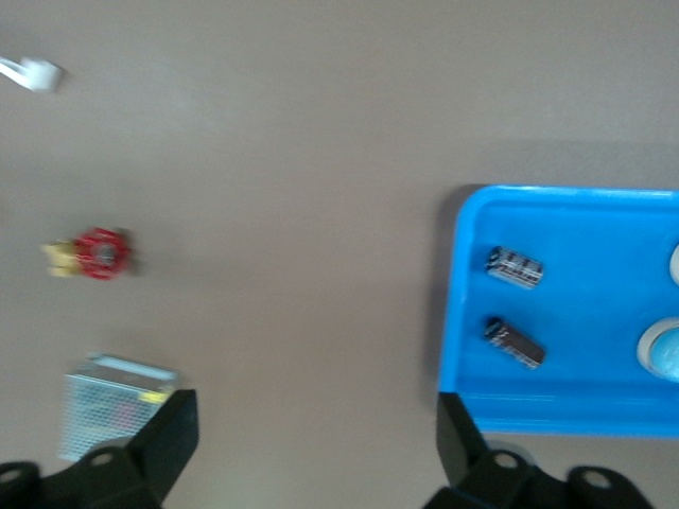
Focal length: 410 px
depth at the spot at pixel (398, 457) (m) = 0.492
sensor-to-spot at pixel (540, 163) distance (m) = 0.400
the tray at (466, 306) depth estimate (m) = 0.436
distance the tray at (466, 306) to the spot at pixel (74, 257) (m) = 0.403
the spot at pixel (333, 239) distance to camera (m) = 0.423
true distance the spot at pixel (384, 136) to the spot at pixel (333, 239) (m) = 0.113
